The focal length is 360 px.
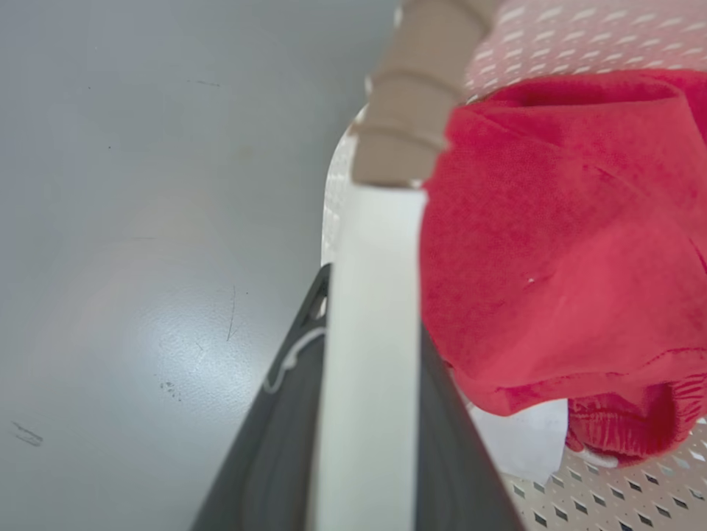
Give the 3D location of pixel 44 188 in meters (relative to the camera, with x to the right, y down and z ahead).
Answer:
(-0.173, -0.043, 0.193)

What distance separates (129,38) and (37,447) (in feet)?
0.850

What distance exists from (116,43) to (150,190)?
7.9cm

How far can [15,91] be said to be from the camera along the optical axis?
17.5cm

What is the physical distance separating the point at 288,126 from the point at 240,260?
0.088 meters

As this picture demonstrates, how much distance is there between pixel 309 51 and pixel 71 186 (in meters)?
0.157

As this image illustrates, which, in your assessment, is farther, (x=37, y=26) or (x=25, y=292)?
(x=25, y=292)

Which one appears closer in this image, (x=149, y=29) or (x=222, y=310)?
(x=149, y=29)

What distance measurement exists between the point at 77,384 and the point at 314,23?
26.9cm

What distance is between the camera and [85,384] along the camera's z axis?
0.228m

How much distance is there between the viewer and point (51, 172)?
191 mm

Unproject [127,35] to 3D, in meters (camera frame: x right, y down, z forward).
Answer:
(-0.121, -0.124, 0.183)

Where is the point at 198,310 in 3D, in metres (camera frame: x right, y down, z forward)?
(-0.100, 0.029, 0.232)

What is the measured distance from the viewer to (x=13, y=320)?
0.680 feet

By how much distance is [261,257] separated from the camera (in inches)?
9.06

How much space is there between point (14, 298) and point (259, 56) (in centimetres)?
20.4

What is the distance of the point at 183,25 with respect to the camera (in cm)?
18.9

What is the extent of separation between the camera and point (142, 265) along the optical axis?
0.220 metres

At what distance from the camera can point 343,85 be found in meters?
0.209

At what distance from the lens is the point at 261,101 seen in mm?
210
